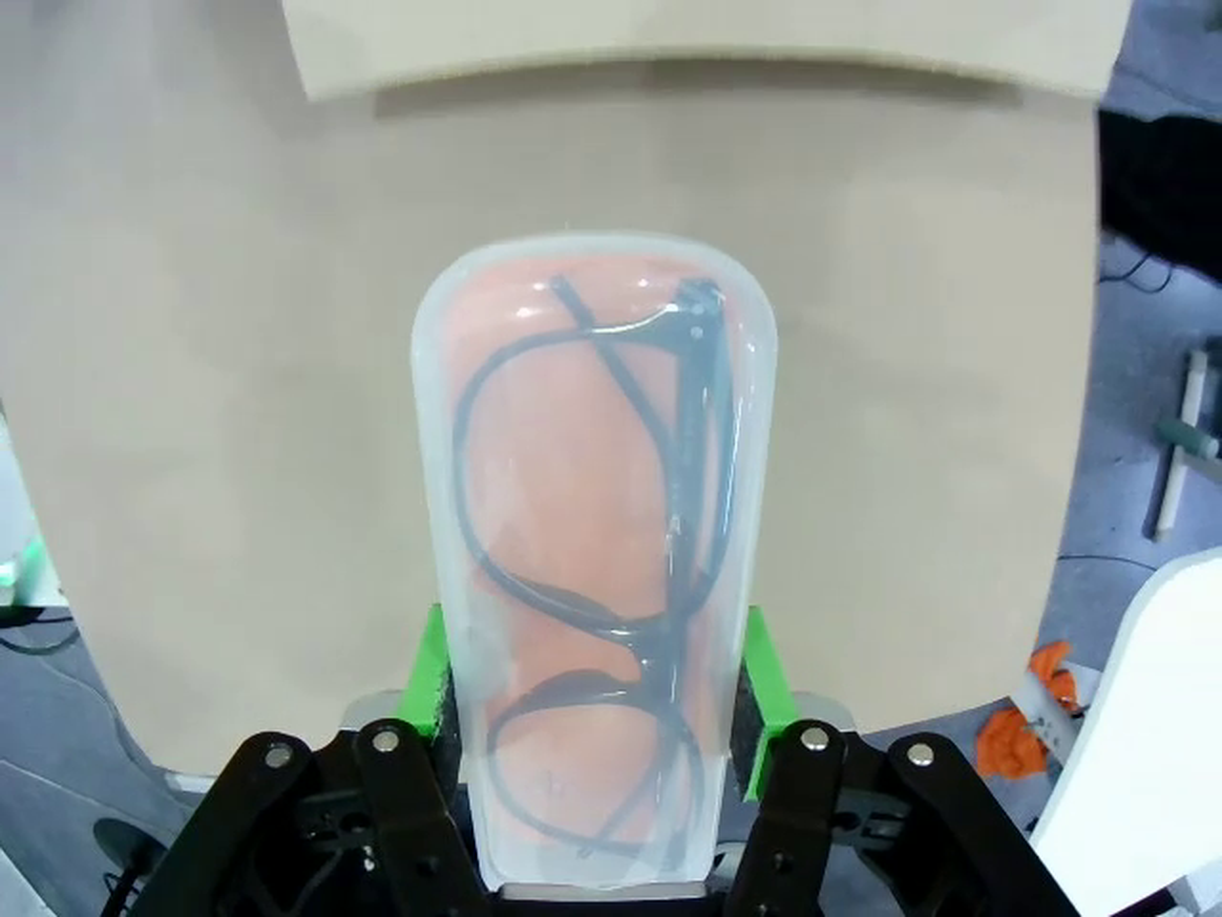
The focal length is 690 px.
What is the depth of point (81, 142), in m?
0.239
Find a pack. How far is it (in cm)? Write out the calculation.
Location: (590, 478)
Edges: (436, 561), (753, 561)
Span in pixels = 753 − 436 = 317 px
Physical span ≈ 5.6 cm
Depth = focal length × physical span / span in pixels = 690 × 5.6 / 317 = 12.2 cm
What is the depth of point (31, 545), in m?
0.460
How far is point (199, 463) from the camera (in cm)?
30.4
